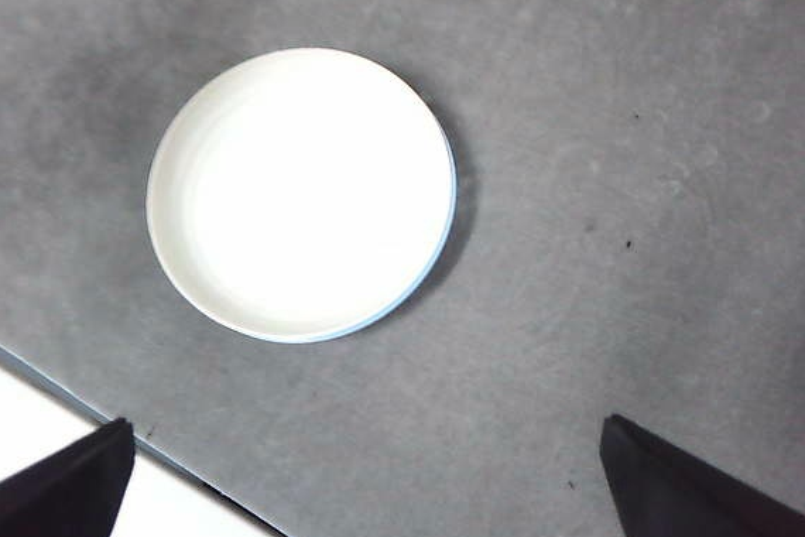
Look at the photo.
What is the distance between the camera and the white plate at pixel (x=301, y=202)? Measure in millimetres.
approx. 443 millimetres
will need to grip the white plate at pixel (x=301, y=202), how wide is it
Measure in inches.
approx. 8.0 inches
